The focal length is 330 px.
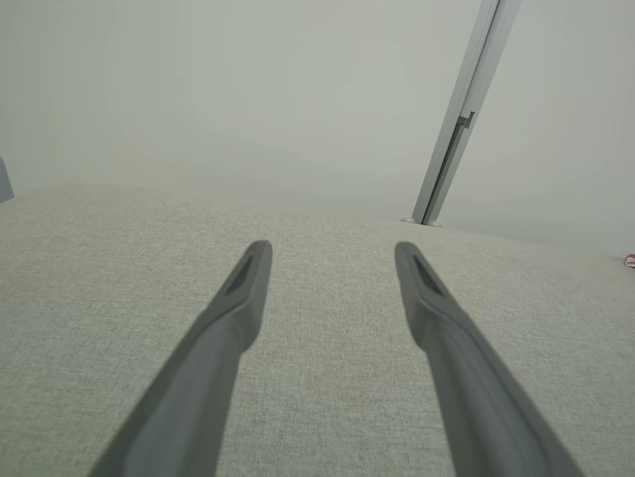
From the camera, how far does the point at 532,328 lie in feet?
0.925

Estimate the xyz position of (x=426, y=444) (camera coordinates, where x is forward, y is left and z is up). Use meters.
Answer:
(0.192, -0.066, -0.124)

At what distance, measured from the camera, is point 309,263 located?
0.328m

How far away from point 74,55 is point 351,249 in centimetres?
68.7

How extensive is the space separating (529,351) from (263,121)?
2.013 ft

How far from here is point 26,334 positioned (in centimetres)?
22.5

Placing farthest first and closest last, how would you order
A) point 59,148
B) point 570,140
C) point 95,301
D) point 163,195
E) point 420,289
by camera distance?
1. point 59,148
2. point 570,140
3. point 163,195
4. point 95,301
5. point 420,289

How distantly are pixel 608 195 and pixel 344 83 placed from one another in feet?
2.245

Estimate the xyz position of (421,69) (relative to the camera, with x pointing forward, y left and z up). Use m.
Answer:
(0.610, -0.204, 0.330)

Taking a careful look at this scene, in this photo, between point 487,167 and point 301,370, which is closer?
point 301,370

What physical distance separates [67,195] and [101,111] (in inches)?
14.71

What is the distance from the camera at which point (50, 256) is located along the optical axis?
29.7cm

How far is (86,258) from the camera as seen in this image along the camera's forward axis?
299 millimetres

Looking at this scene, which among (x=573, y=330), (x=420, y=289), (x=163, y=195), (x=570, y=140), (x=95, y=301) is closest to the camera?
(x=420, y=289)

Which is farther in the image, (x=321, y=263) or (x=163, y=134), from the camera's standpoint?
(x=163, y=134)

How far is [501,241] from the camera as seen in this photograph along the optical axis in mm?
456

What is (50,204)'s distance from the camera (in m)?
0.389

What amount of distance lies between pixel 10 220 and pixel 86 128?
0.456m

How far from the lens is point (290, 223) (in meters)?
0.407

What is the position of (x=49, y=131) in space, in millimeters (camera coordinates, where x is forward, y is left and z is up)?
(720, 578, 231)

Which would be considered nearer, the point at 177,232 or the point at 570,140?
the point at 177,232

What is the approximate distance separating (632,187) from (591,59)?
34.2 cm

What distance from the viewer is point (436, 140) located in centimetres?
67.5
